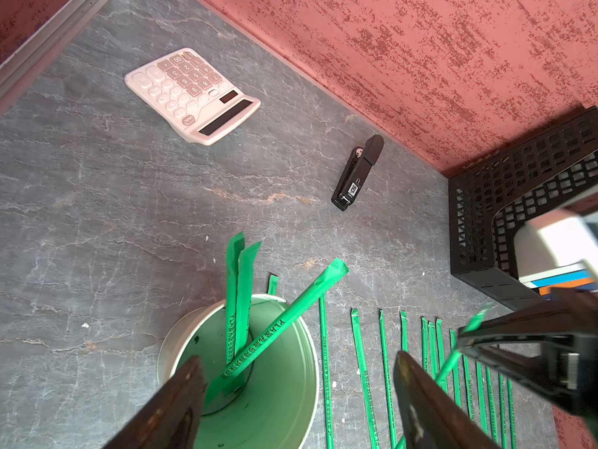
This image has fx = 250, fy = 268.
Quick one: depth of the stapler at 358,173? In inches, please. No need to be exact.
The depth is 18in.

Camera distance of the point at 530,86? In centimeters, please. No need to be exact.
Close to 47cm.

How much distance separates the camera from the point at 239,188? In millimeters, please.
371mm, roughly.

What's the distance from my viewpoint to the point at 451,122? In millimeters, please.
It's about 569mm away.

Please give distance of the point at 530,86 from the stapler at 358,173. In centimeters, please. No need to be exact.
Around 37cm, point to point.

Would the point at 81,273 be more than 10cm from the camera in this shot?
yes

